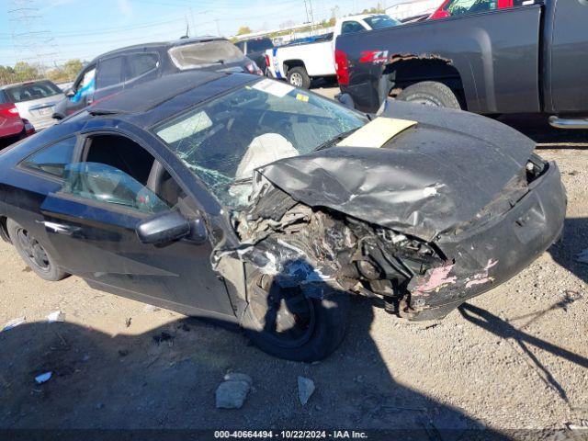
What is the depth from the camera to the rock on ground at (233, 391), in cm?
259.0
